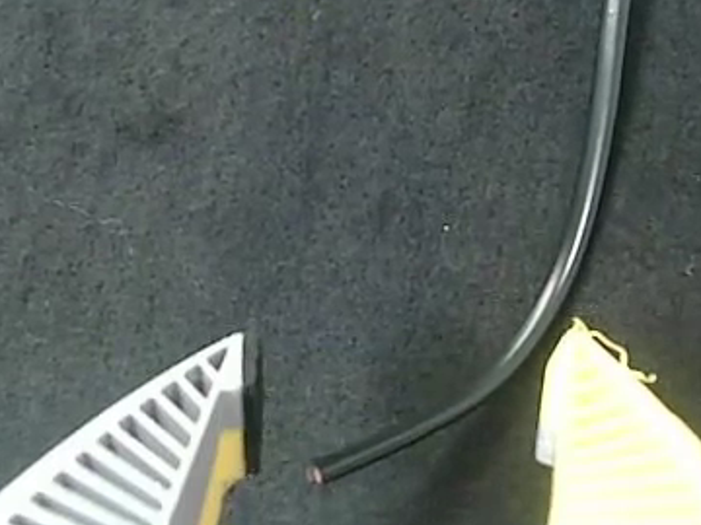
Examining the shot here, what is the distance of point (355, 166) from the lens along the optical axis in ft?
0.560

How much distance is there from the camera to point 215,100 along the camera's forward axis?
0.580 ft

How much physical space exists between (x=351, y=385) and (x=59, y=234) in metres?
0.066

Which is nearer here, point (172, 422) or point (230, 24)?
point (172, 422)

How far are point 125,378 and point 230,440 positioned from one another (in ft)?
0.198

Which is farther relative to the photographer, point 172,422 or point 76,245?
point 76,245

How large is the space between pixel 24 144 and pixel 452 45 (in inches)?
3.54

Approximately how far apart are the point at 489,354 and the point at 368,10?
0.072 m

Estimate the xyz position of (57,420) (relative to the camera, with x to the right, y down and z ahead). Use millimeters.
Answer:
(-55, 30, 167)

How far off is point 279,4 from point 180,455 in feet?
0.356

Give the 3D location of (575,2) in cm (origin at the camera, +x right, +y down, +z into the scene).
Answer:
(4.4, -5.1, 17.2)

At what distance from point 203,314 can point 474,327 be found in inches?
1.99

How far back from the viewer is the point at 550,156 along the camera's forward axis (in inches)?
6.57

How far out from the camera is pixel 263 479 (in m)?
0.161

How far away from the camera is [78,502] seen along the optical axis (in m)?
0.093

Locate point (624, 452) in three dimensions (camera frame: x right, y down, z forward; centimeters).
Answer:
(3.3, 2.3, 11.1)

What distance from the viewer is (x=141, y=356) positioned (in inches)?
6.61

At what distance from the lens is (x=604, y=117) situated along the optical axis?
0.165 meters

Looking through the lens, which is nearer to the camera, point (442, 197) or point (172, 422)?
point (172, 422)

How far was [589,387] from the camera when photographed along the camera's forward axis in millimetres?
123

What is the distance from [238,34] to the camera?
0.588ft
